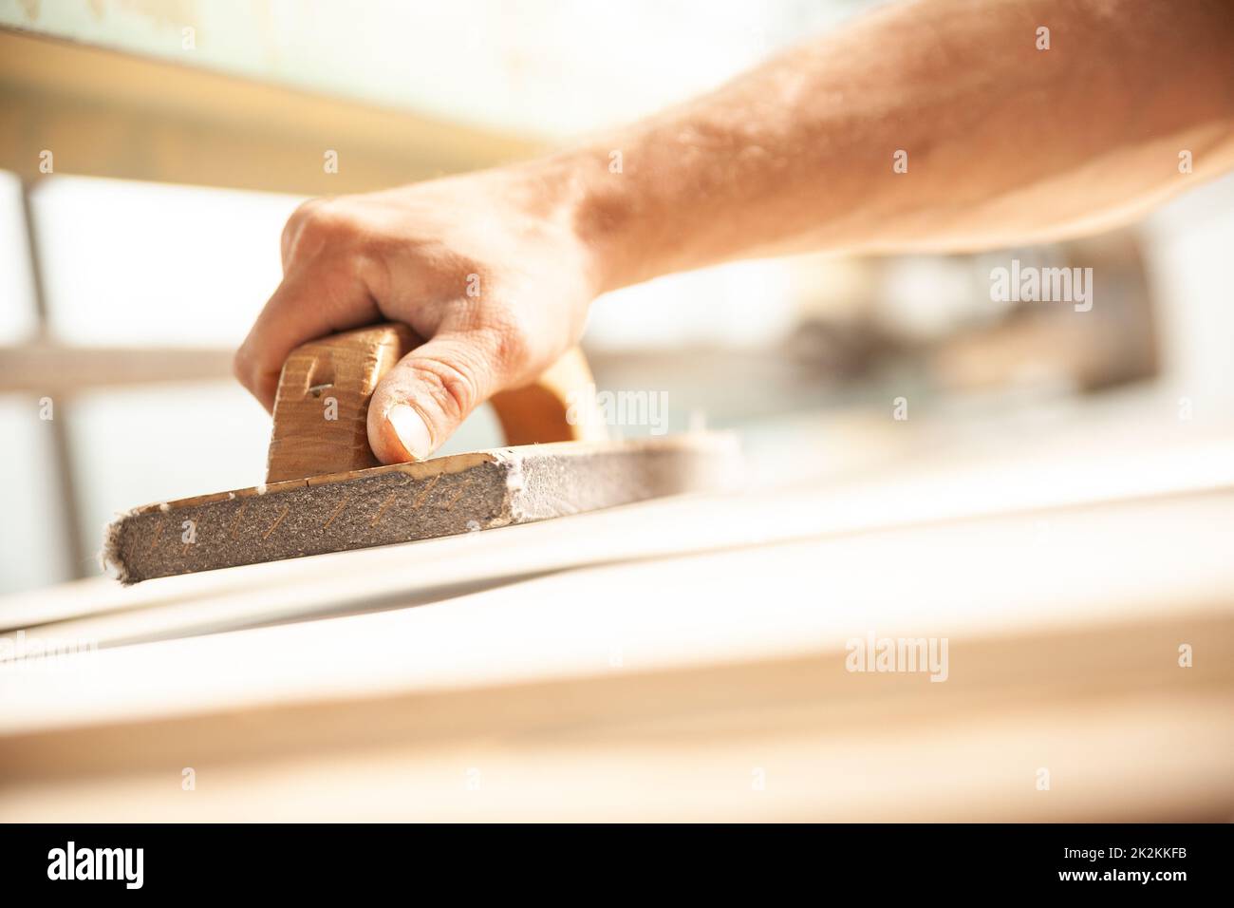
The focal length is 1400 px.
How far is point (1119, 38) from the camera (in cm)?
43.9
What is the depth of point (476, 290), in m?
0.426
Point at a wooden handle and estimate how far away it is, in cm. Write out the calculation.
Location: (352, 382)
Edge pixels: (275, 406), (591, 397)
Apparent span = √((591 - 275)² + (406 - 397)²) = 316 px
Physical span ≈ 9.7 cm
Distance from the camera = focal length · physical span / apparent span = 1400 · 9.7 / 316 = 43.0 cm
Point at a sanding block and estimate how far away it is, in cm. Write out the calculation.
Location: (408, 497)
Edge pixels: (107, 526), (735, 438)
Apparent span = √((735 - 107)² + (526 - 438)²) = 634 px
Physical span ≈ 18.7 cm
Distance from the camera = focal length · physical span / apparent span = 1400 · 18.7 / 634 = 41.3 cm
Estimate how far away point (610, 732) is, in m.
0.274
